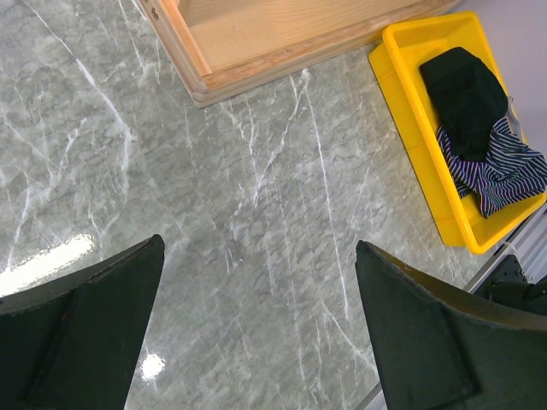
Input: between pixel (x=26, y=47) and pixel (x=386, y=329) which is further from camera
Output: Pixel (x=26, y=47), by depth.
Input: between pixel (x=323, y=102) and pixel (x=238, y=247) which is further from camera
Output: Pixel (x=323, y=102), by depth.
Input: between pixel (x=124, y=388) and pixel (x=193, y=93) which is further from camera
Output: Pixel (x=193, y=93), by depth.
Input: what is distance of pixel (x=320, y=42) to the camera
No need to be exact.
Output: It's 440 millimetres away.
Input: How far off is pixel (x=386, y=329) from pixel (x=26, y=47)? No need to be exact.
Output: Just about 421 millimetres.
